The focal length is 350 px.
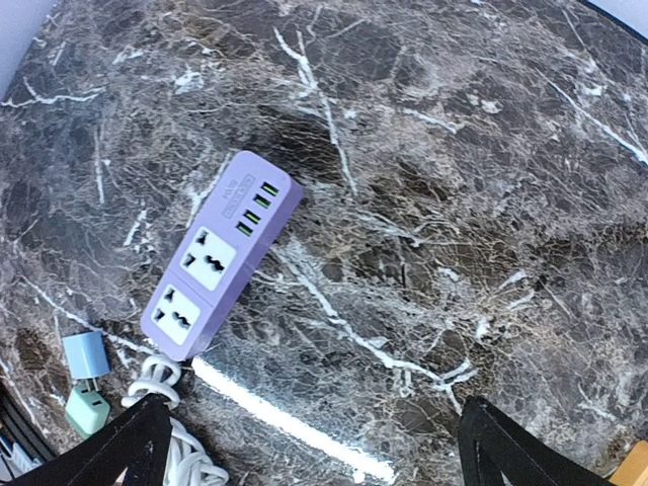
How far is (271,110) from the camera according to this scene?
0.861 ft

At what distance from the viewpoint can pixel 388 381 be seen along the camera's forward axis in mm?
231

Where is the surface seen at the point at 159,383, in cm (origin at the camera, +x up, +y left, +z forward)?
(-11.0, 12.2, 24.1)

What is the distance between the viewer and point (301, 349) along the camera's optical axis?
0.804 ft

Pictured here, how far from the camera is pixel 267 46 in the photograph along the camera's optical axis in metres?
0.268

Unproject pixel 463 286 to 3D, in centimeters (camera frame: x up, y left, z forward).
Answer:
(-2.9, -10.3, 22.5)

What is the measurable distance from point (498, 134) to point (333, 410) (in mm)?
239

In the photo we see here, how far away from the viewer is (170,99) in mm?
285

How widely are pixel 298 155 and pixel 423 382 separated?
0.623 feet

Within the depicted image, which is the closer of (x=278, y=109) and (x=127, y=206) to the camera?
(x=278, y=109)

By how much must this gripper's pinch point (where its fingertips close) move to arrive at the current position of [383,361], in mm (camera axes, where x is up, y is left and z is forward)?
(-31, -48, 139)

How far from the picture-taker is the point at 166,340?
23.4 centimetres

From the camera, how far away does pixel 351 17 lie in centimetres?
25.4

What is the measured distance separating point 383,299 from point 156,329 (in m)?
0.168

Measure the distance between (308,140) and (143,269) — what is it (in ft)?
0.584

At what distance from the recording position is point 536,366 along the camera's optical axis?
0.208 meters

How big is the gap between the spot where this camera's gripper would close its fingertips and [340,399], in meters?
0.157

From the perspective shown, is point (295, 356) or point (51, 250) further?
point (51, 250)

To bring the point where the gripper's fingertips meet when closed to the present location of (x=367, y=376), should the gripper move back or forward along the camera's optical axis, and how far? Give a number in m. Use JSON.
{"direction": "forward", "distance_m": 0.140}

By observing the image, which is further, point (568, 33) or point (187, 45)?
point (187, 45)

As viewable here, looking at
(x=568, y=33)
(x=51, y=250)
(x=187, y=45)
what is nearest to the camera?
(x=568, y=33)

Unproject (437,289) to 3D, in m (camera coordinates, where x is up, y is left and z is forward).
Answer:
(-0.031, -0.085, 0.228)

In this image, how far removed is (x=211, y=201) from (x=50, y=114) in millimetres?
309

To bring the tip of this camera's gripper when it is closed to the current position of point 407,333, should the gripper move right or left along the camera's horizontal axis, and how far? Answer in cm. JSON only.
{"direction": "right", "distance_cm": 6.4}

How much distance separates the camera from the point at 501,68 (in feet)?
0.741

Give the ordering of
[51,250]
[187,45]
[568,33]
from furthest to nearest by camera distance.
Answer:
[51,250] → [187,45] → [568,33]

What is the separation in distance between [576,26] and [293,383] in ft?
1.303
